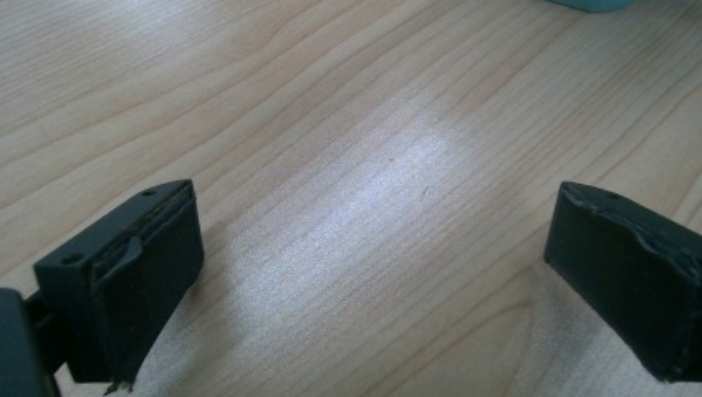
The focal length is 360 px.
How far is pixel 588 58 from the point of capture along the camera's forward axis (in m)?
0.14

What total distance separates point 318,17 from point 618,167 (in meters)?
0.12

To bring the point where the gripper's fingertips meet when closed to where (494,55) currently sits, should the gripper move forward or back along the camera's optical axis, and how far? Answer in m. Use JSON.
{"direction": "forward", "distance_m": 0.024}

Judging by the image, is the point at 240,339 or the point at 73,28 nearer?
the point at 240,339

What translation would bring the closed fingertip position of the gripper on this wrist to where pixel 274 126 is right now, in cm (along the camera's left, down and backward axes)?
(3.5, -3.0, -0.4)

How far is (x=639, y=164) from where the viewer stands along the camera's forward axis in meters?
0.12

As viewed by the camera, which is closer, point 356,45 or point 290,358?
point 290,358

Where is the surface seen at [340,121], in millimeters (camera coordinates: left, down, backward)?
(3, -25, -119)

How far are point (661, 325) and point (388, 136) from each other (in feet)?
0.27

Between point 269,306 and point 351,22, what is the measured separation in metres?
0.11

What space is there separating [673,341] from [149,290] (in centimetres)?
9.3

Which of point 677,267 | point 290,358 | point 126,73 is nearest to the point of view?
point 677,267

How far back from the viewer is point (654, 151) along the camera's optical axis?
0.394 feet

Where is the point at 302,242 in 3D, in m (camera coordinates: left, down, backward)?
(0.013, 0.012, -0.100)

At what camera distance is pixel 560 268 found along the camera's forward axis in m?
0.09

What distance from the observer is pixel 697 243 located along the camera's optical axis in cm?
6.3

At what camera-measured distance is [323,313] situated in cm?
9.3

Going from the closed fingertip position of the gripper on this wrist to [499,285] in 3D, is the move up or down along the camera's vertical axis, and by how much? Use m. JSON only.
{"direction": "down", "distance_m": 0.017}

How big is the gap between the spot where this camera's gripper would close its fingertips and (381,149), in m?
0.02

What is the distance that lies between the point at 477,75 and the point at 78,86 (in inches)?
5.46

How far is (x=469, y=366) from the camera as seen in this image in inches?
3.48

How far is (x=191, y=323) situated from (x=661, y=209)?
0.14 metres

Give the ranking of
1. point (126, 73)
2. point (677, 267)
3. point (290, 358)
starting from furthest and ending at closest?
point (126, 73), point (290, 358), point (677, 267)

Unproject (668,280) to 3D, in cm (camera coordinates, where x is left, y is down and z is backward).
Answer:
(-5.4, 1.4, -6.1)

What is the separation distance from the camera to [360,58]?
0.432ft

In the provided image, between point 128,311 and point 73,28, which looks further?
point 73,28

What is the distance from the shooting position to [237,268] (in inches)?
3.79
